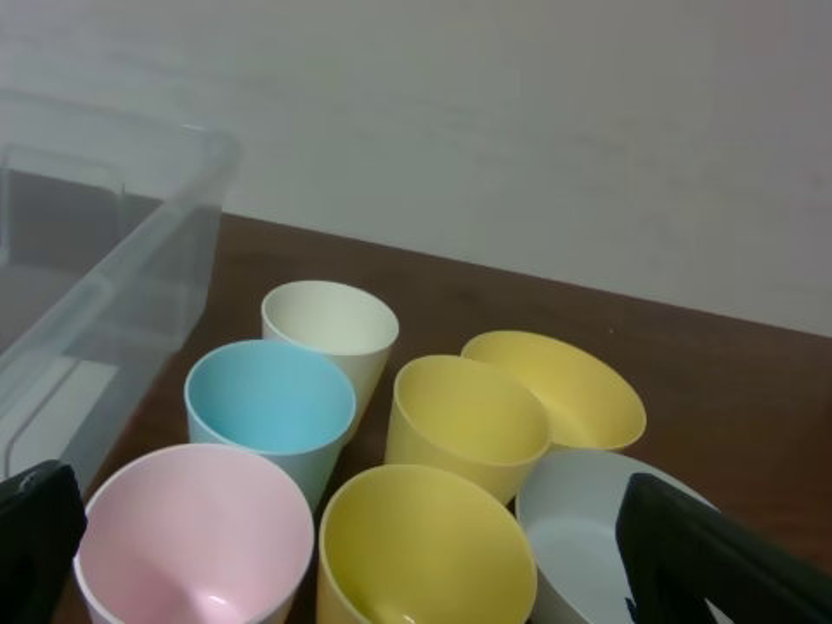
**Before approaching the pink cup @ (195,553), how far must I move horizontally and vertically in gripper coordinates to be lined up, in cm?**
6.3 cm to the left; 12.2 cm down

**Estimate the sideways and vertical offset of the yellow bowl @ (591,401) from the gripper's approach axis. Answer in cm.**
17.4 cm to the right; 15.1 cm down

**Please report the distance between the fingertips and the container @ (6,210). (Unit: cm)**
44.3 cm

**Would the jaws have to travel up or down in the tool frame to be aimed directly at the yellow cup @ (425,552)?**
down

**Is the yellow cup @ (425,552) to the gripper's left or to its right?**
right

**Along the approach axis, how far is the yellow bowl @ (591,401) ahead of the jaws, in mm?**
262 mm

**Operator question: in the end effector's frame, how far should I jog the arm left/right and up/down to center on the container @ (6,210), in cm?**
26.4 cm to the left; 3.9 cm down

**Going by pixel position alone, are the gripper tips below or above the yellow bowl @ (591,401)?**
below

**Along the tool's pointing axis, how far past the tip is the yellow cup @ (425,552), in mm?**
104 mm

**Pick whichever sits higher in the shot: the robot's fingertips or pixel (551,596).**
the robot's fingertips

